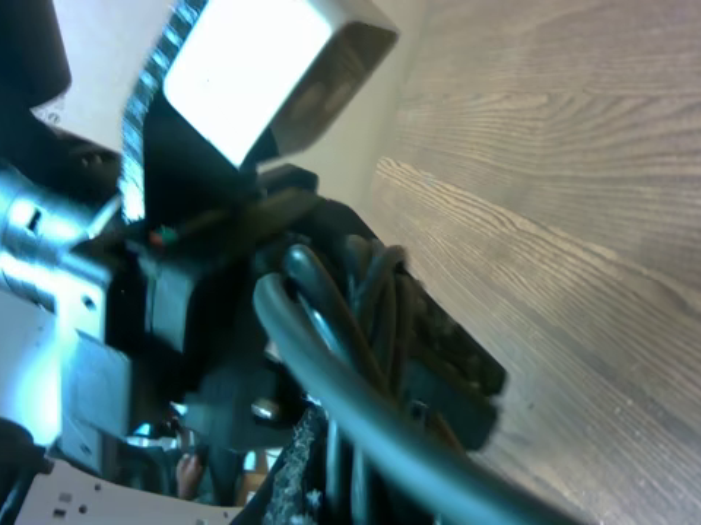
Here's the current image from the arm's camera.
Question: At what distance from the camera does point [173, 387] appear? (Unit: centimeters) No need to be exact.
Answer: approx. 13 centimeters

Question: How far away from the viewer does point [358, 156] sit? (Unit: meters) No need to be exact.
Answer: approx. 0.93 meters

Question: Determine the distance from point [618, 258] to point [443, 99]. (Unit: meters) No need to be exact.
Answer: approx. 0.45 meters

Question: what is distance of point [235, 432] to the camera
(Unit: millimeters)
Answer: approx. 138 millimeters

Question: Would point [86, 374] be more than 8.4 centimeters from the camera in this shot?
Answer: yes

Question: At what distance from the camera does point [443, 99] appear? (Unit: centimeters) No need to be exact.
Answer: approx. 71 centimeters

